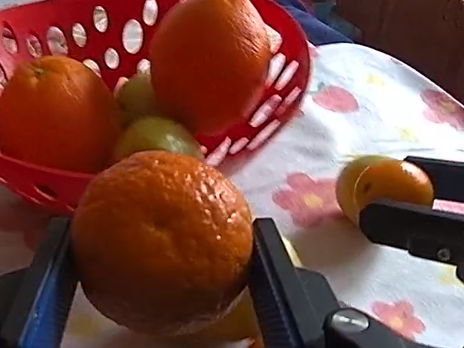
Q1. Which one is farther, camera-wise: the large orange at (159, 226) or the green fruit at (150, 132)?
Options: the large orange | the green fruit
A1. the green fruit

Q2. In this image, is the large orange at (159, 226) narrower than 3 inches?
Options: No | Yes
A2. Yes

